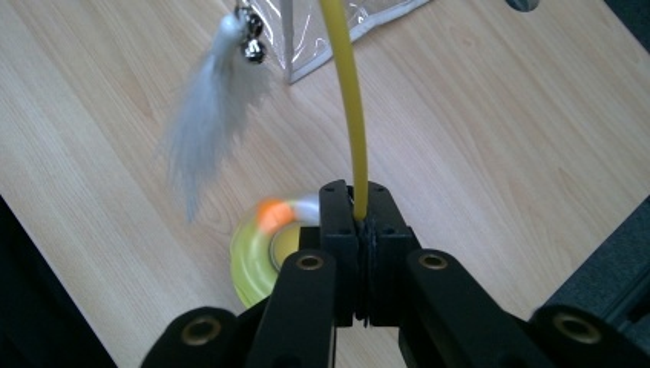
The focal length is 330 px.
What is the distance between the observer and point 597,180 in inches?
13.16

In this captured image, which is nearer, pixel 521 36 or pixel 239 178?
pixel 239 178

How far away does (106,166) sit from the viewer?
0.264m

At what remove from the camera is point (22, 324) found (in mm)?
241

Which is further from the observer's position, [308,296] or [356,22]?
[356,22]

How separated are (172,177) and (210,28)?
0.458 feet

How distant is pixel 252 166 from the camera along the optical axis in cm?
28.4

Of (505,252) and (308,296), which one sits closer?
(308,296)

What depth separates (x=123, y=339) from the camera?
0.245 meters

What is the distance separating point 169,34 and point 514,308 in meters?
0.392

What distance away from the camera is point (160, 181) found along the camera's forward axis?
0.881 feet

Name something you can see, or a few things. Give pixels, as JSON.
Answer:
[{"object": "white feather", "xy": [207, 121]}, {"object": "yellow wire", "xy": [347, 92]}]

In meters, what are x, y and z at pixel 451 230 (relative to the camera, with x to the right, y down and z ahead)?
(0.115, 0.043, 0.301)

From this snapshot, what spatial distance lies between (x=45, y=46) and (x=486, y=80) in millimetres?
400

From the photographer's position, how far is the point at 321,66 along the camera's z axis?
309 mm

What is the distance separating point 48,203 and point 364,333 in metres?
0.268

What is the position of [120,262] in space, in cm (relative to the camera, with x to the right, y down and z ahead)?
(-15.6, 6.1, 25.3)

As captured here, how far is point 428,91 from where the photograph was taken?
323mm
